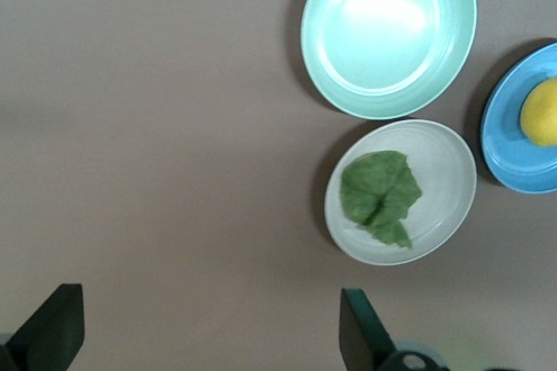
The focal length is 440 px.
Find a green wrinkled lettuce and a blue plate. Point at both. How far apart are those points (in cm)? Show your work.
Green wrinkled lettuce: at (379, 189), depth ≈ 53.4 cm
Blue plate: at (527, 168), depth ≈ 56.8 cm
Difference in the image plane ≈ 20.7 cm
Depth difference = 56.8 - 53.4 = 3.4 cm
Total distance = √(difference in the image plane² + depth difference²) = √(20.7² + 3.4²) = 21.0 cm
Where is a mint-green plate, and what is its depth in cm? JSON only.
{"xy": [389, 18], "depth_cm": 48.1}
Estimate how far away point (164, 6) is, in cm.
44.5
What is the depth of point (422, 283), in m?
0.612
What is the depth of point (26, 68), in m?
0.444
